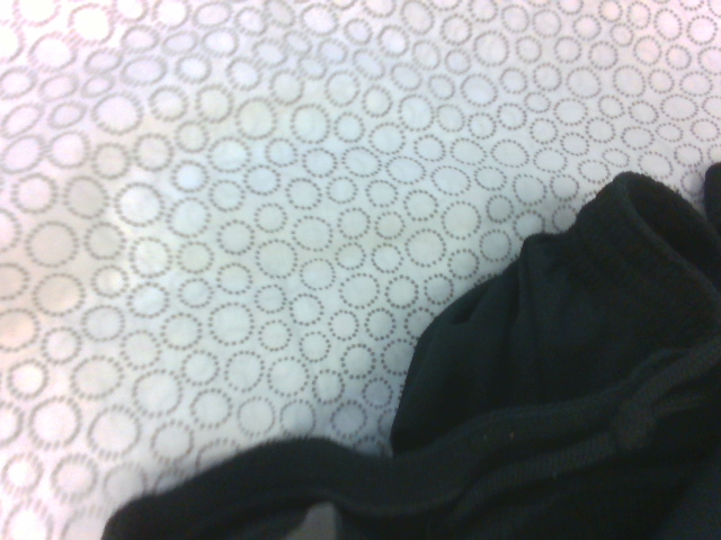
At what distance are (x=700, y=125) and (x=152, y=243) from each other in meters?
0.26

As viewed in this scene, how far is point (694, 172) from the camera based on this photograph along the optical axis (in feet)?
1.04

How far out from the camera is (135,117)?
297 millimetres

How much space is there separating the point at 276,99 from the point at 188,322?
10.6 centimetres

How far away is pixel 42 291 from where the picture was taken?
0.918ft

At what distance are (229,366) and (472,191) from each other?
131 mm

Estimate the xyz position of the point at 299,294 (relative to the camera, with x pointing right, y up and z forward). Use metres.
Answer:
(-0.027, -0.010, 0.294)

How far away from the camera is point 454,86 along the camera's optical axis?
0.31m

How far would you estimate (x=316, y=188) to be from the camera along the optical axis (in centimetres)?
30.1

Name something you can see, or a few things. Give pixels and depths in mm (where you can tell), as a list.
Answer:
- black garment (586, 394)
- circle-printed bedspread (227, 225): 295 mm

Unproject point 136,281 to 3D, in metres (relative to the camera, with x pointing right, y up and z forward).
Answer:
(-0.094, -0.005, 0.286)

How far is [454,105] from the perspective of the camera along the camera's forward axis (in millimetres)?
312

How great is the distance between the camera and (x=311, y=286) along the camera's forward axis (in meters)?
0.29

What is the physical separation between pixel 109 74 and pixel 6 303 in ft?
0.35

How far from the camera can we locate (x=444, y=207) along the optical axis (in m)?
0.30
